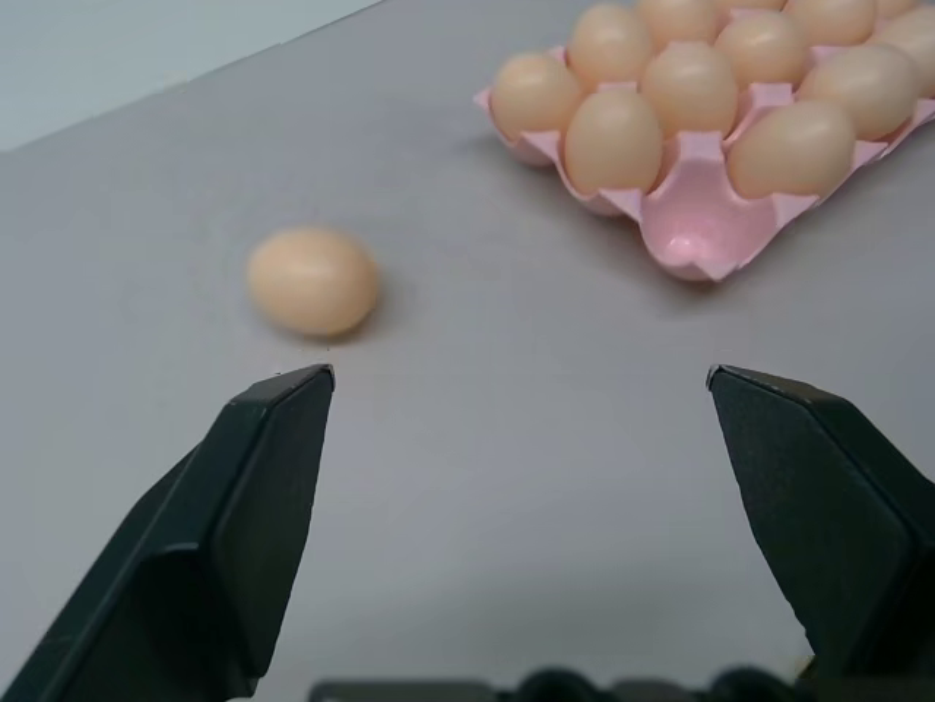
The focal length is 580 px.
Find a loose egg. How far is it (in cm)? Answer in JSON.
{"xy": [313, 280], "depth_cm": 19.3}
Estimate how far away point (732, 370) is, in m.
0.10
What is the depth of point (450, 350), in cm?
21.1
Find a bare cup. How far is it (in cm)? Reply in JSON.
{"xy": [700, 234], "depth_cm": 23.0}
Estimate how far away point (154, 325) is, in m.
0.22
